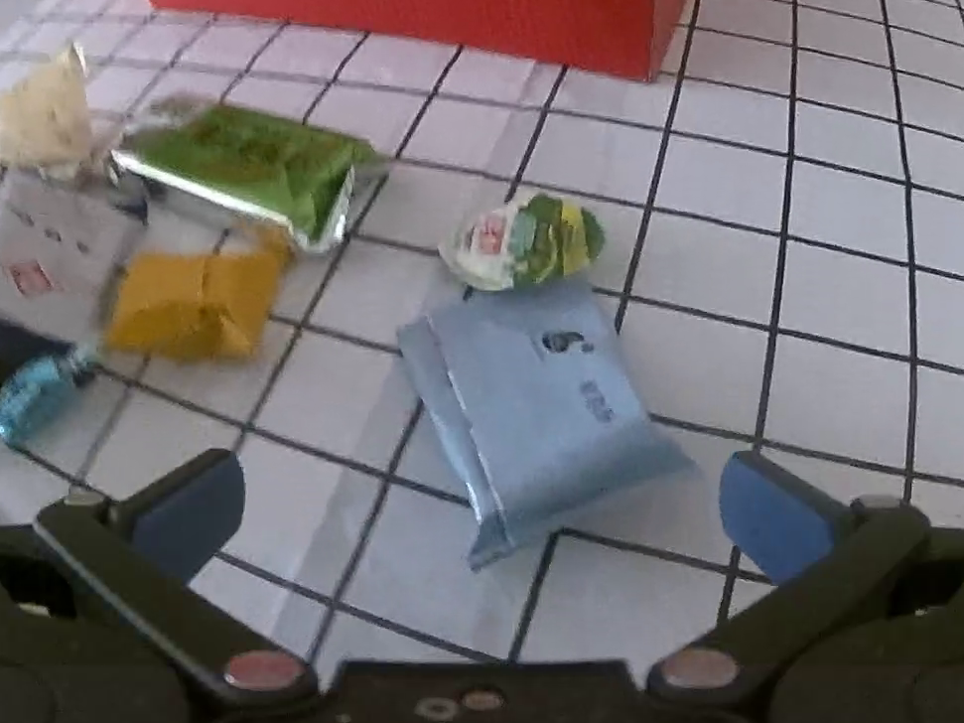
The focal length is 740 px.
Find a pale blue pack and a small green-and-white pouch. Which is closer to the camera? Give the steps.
Pale blue pack: pixel (551, 403), depth: about 18.2 cm
Small green-and-white pouch: pixel (524, 239), depth: about 22.0 cm
Comparison: 18.2 < 22.0
Closer to the camera: pale blue pack
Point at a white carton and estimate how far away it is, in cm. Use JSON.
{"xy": [43, 244], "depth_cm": 21.8}
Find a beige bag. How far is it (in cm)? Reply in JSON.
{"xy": [43, 110], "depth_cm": 26.2}
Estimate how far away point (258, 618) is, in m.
0.173
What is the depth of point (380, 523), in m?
0.188
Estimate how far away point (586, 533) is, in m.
0.181
